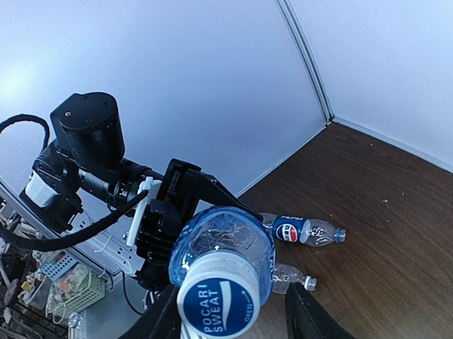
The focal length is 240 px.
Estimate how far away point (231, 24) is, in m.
0.593
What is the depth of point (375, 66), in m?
0.500
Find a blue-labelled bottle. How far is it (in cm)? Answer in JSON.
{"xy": [312, 232], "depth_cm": 48.9}
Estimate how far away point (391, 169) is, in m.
0.529
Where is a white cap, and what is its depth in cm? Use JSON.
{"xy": [219, 292], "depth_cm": 7.1}
